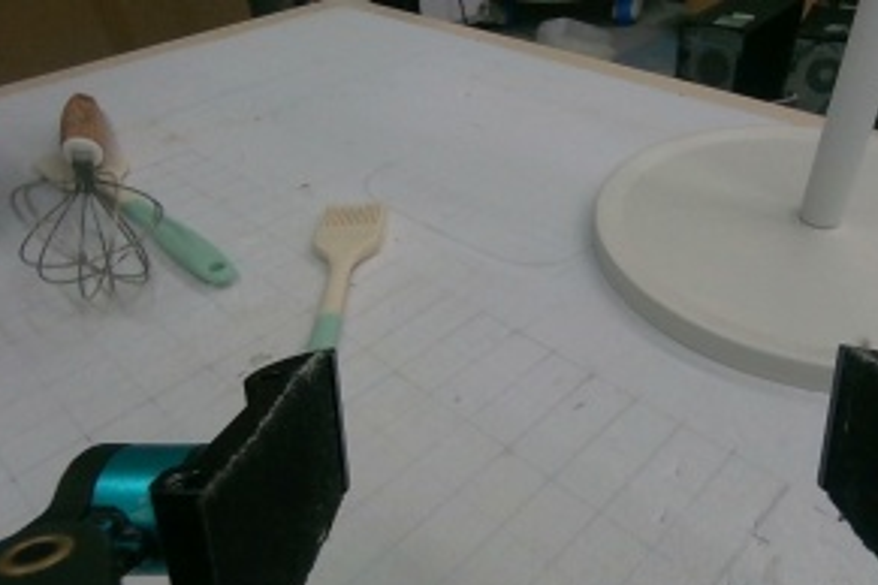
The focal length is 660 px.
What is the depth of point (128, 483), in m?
0.075
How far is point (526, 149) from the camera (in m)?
0.394
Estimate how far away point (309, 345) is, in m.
0.262
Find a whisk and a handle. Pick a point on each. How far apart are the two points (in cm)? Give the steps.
Whisk: pixel (82, 248), depth ≈ 32.7 cm
Handle: pixel (194, 251), depth ≈ 31.7 cm
Gap across the image ≈ 6.2 cm
Depth gap = 32.7 − 31.7 = 1.0 cm
Total distance = √(gap across the image² + depth gap²) = √(6.2² + 1.0²) = 6.3 cm
